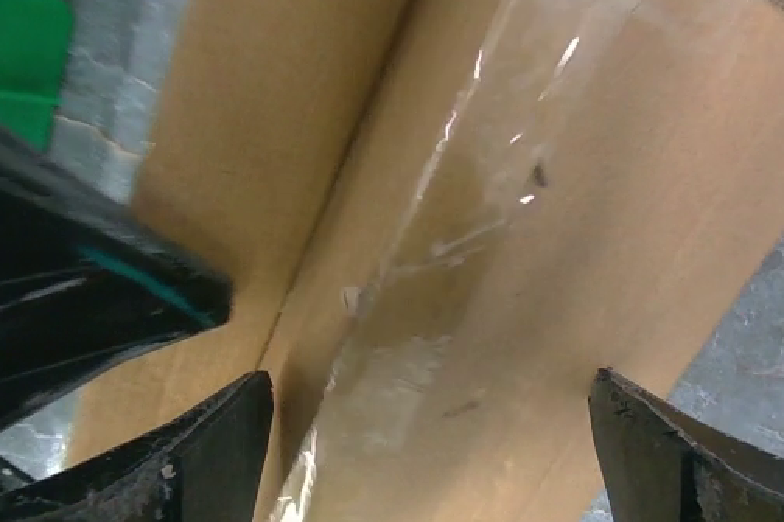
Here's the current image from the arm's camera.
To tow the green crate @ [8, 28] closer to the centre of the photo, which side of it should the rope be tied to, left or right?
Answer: right
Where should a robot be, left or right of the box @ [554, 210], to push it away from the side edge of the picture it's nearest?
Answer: right
